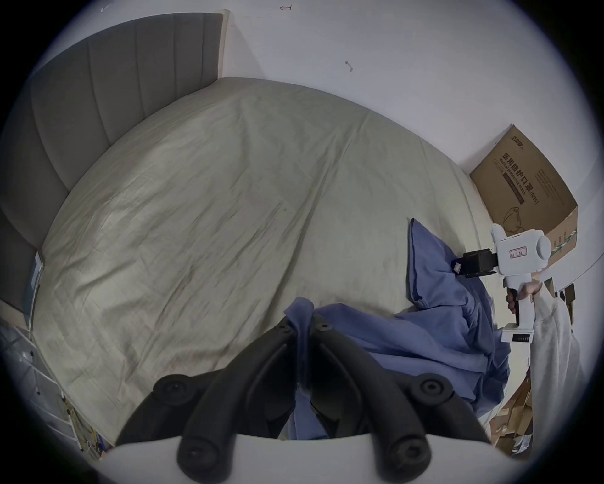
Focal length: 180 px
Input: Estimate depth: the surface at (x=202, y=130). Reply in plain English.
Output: The surface at (x=202, y=130) is at a depth of 11.6 inches.
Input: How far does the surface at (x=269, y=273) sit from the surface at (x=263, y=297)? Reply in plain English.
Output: The surface at (x=263, y=297) and the surface at (x=269, y=273) are 1.1 inches apart.
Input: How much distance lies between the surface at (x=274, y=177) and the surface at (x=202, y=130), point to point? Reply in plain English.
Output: As the crow flies, the surface at (x=274, y=177) to the surface at (x=202, y=130) is 8.8 inches.
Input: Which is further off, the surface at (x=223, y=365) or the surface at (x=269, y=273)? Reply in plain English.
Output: Between the surface at (x=223, y=365) and the surface at (x=269, y=273), the greater distance from the camera belongs to the surface at (x=269, y=273).
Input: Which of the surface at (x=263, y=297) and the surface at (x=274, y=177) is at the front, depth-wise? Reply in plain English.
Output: Measured from the camera, the closer of the surface at (x=263, y=297) and the surface at (x=274, y=177) is the surface at (x=263, y=297).
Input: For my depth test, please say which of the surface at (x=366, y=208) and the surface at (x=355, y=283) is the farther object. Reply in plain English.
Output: Between the surface at (x=355, y=283) and the surface at (x=366, y=208), the one that lies farther from the camera is the surface at (x=366, y=208).
